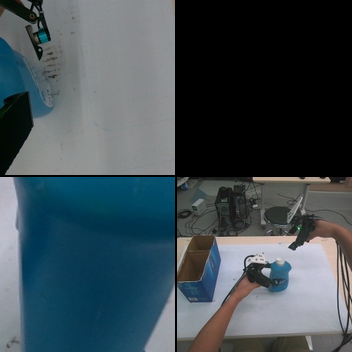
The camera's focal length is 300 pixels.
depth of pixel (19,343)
197 millimeters
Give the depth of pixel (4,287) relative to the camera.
225 millimeters
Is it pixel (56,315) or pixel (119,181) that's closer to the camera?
pixel (119,181)
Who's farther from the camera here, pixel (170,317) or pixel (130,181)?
pixel (170,317)
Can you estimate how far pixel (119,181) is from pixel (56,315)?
43 millimeters
